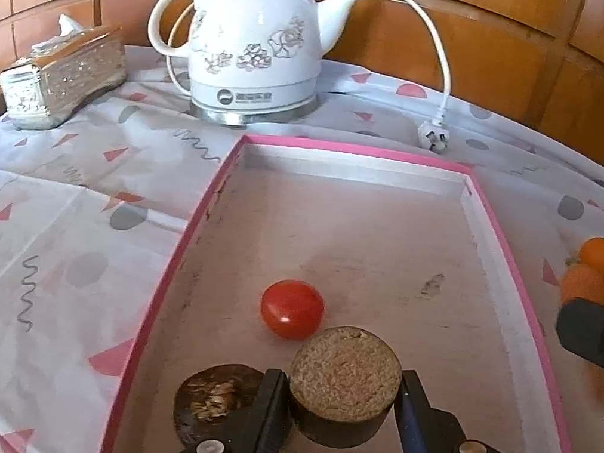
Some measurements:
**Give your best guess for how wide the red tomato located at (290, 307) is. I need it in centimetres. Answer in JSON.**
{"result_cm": 3.0}

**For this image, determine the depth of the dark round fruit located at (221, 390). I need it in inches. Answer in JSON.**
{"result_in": 5.0}

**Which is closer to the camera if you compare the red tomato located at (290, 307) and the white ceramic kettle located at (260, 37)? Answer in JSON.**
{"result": "red tomato"}

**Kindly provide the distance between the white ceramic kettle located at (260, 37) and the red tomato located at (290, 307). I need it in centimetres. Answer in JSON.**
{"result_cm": 27.0}

